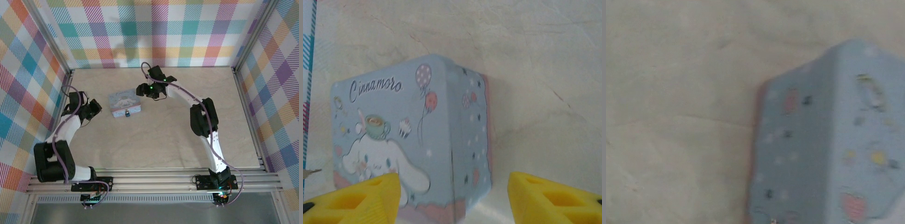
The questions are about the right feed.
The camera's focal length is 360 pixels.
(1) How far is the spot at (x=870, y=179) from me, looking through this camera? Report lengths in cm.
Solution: The spot at (x=870, y=179) sits about 16.2 centimetres away.
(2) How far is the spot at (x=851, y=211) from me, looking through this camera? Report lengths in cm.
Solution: The spot at (x=851, y=211) sits about 15.3 centimetres away.
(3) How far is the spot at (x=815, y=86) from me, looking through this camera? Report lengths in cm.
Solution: The spot at (x=815, y=86) sits about 17.5 centimetres away.
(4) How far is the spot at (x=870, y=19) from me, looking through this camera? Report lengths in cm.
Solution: The spot at (x=870, y=19) sits about 29.6 centimetres away.
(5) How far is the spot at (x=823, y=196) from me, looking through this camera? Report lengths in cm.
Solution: The spot at (x=823, y=196) sits about 15.0 centimetres away.
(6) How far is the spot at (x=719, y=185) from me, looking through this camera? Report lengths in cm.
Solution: The spot at (x=719, y=185) sits about 20.5 centimetres away.
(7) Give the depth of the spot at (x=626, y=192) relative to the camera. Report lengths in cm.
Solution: Maybe 17.9 centimetres.
